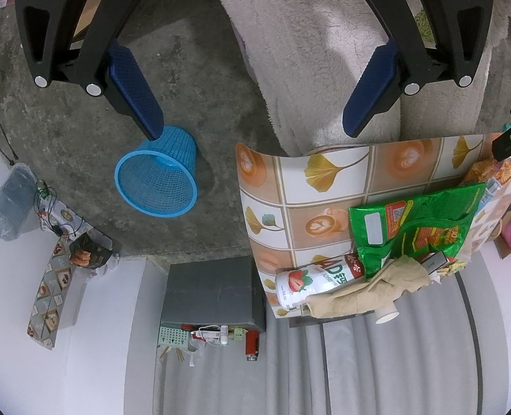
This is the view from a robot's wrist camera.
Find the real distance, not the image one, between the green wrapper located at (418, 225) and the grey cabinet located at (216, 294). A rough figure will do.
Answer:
107 cm.
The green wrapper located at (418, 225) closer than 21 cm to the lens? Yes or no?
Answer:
No.
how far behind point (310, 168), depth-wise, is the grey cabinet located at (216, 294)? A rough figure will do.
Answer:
92 cm.
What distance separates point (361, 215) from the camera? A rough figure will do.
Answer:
24 cm.
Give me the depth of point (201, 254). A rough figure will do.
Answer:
124 cm.
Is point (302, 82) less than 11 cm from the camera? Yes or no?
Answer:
No.
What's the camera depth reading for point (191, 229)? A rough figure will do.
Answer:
107 cm.
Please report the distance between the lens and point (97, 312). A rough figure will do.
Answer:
106 cm.
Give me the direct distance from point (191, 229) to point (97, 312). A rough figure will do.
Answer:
91 cm.
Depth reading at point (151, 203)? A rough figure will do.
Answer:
66 cm.
